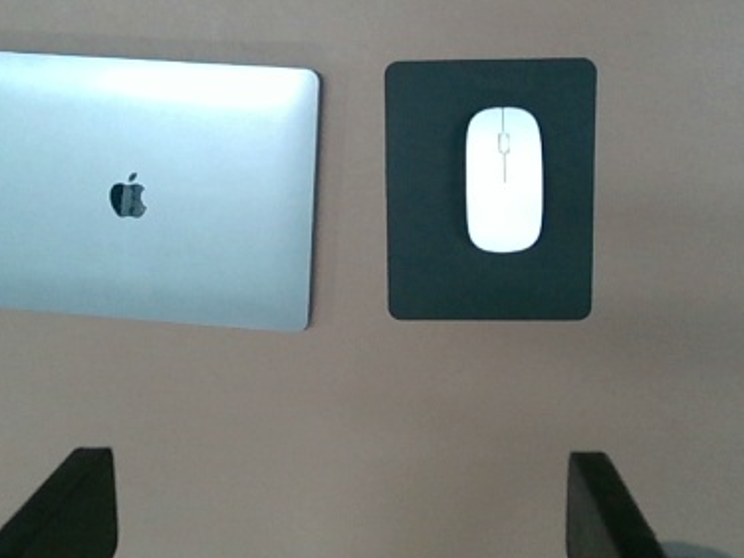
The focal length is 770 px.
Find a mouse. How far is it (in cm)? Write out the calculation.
Position in the image: (504, 134)
Opposite edges: (504, 108), (504, 253)
Size in the image = 253 − 108 = 145 px
True size ≈ 11.0 cm
Distance = focal length × true size / size in the image = 770 × 11.0 / 145 = 58.4 cm
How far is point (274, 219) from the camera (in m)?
0.617
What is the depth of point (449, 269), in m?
0.625
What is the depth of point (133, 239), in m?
0.628
